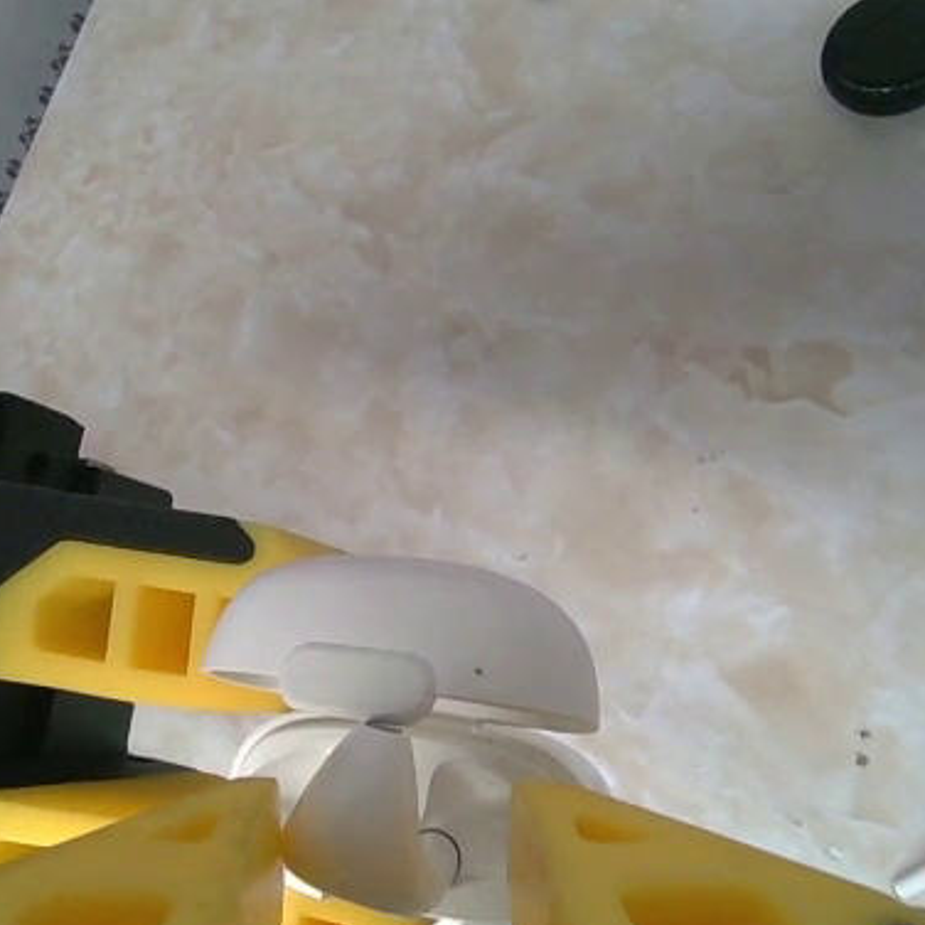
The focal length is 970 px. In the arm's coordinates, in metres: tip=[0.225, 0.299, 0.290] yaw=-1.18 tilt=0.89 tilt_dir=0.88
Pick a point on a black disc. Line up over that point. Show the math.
Black disc: pixel (894, 50)
Where the gripper would land: (431, 823)
Offset right in the image ≈ 0.063 m
Offset up in the image ≈ 0.256 m
Image right, in the arm's axes = (cos(yaw), sin(yaw)) = (cos(-1.18), sin(-1.18)) = (0.381, -0.925)
Image up, in the arm's axes = (-sin(yaw), cos(yaw)) = (0.925, 0.381)
Move = offset right * image right + offset up * image up = 0.063 * (0.381, -0.925) + 0.256 * (0.925, 0.381) = (0.261, 0.039) m
New position = tip + move = (0.225, 0.299) + (0.261, 0.039) = (0.486, 0.338) m
Distance to move = sqrt(0.261^2 + 0.039^2) = 0.264 m
Lined up before the move (within 0.02 m)? 0.264 >= 0.02, so no
